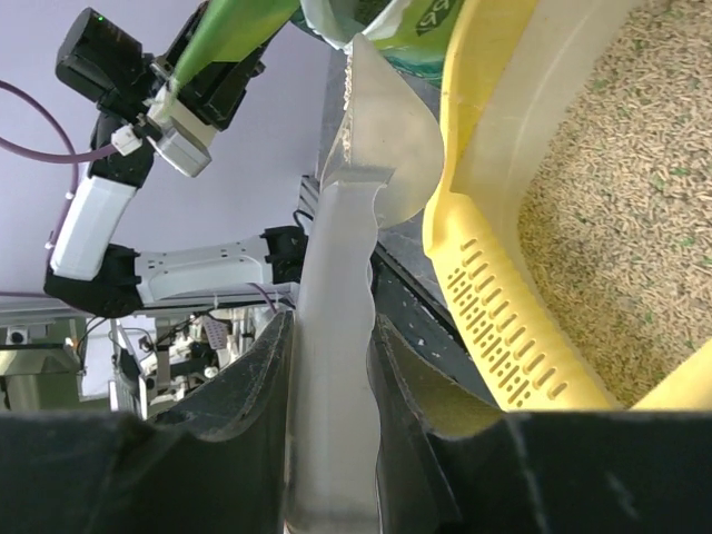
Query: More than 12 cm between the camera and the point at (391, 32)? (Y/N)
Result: Y
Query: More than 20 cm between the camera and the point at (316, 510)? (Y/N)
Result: N
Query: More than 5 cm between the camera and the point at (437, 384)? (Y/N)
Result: Y
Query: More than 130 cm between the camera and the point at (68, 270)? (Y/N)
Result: N
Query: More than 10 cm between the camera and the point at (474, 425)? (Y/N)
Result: N
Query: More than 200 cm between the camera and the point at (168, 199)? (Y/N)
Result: N
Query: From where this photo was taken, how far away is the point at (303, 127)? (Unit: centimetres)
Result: 99.9
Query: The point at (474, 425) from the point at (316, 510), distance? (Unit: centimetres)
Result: 5.6
